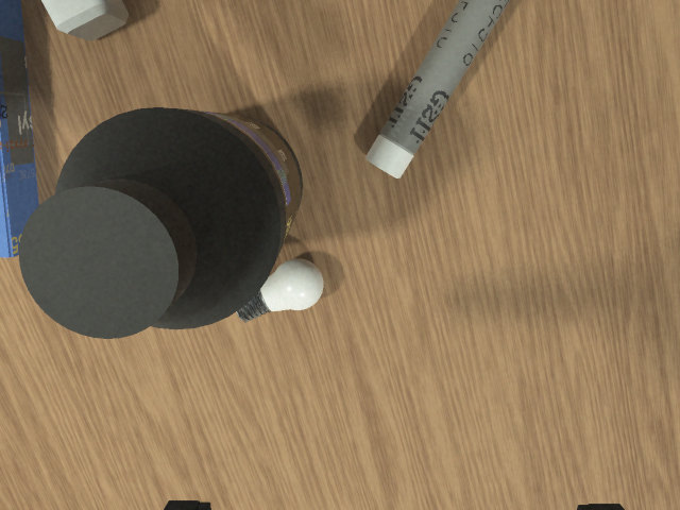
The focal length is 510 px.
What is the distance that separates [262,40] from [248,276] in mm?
123

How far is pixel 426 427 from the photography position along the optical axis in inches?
10.06

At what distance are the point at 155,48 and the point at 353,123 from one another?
0.088 metres

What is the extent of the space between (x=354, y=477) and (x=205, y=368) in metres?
0.096

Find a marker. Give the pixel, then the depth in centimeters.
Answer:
(434, 83), 19.8 centimeters

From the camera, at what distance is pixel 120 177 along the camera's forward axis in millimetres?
109

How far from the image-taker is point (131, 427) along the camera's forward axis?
0.254m

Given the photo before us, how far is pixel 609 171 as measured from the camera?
0.224 m

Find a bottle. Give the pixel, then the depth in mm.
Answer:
[162,222], 94 mm

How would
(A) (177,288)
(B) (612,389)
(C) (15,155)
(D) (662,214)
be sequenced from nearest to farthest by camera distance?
1. (A) (177,288)
2. (C) (15,155)
3. (D) (662,214)
4. (B) (612,389)

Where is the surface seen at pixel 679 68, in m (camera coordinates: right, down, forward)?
(0.143, -0.079, 0.214)

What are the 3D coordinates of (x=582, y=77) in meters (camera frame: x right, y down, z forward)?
(0.103, -0.075, 0.214)

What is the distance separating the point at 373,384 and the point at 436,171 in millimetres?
107

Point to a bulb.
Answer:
[286,290]

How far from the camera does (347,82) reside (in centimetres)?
21.4

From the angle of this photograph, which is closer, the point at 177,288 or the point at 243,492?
the point at 177,288

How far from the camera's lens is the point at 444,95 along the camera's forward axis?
20.1cm

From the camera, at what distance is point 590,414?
0.255 m

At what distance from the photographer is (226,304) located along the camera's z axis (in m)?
0.134

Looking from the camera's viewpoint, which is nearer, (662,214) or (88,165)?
(88,165)
